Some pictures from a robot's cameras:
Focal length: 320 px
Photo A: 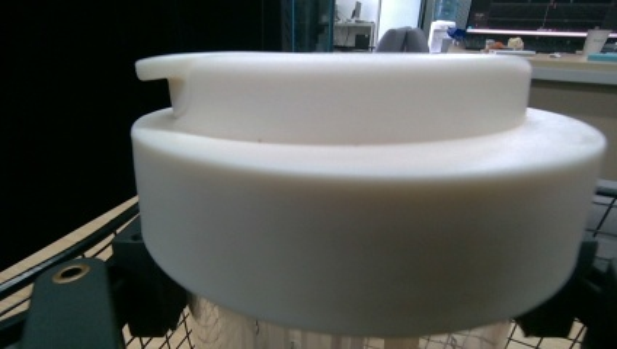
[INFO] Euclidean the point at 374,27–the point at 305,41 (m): 2.84
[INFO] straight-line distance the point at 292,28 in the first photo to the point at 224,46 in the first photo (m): 0.28
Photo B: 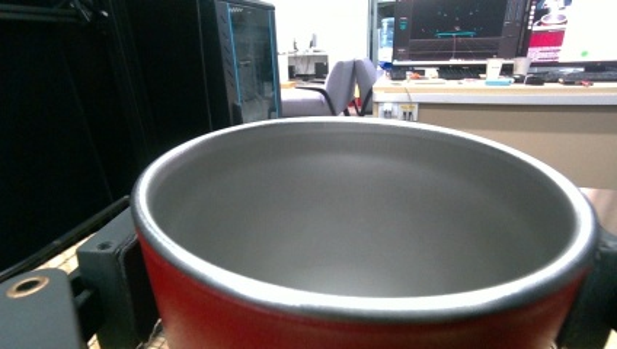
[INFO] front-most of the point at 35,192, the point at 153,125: point at 35,192
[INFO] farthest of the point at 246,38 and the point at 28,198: point at 246,38
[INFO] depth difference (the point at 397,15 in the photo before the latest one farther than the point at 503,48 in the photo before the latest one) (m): 2.60
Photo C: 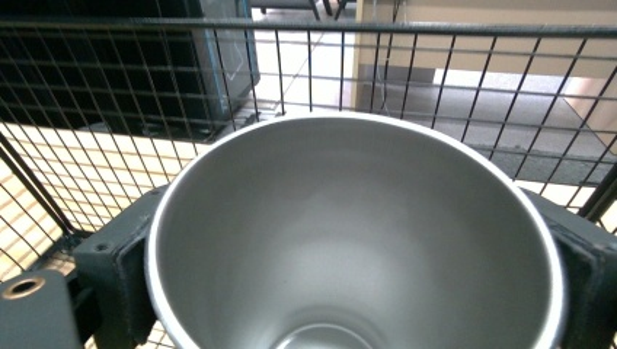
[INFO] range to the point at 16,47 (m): 1.00
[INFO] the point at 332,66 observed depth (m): 2.24
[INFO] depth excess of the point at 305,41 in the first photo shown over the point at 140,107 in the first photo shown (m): 0.27
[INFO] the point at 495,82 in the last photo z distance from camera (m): 1.91
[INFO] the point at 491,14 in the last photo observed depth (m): 1.19
